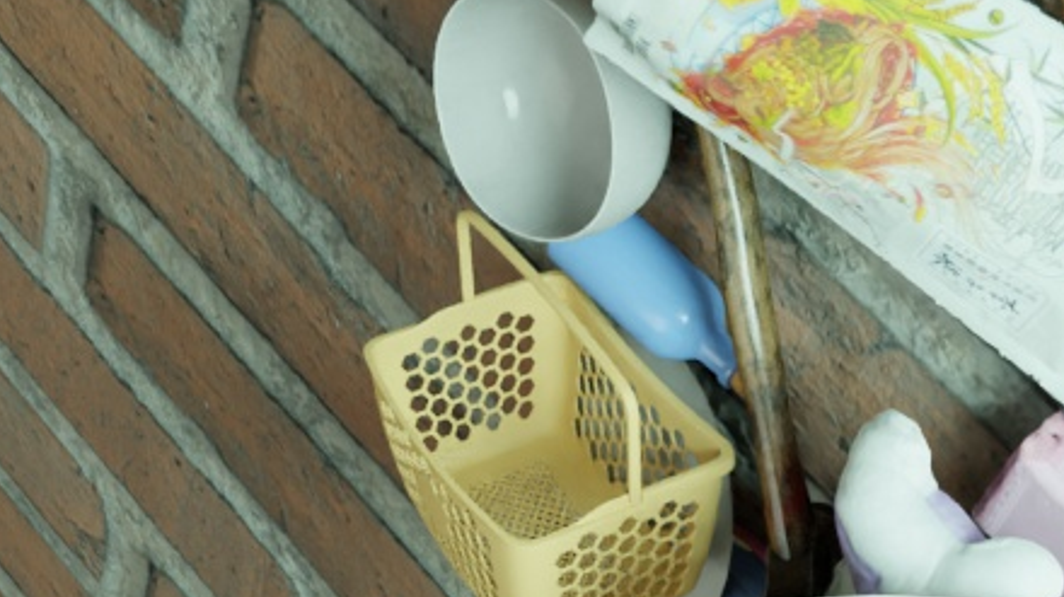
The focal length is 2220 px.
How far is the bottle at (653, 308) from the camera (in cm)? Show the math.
Endpoints: (580, 235), (728, 378)
Real size ≈ 10.5 cm
Apparent size = √((728 − 580)² + (378 − 235)²) = 206 px
Distance = focal length × real size / apparent size = 2220 × 10.5 / 206 = 113.2 cm
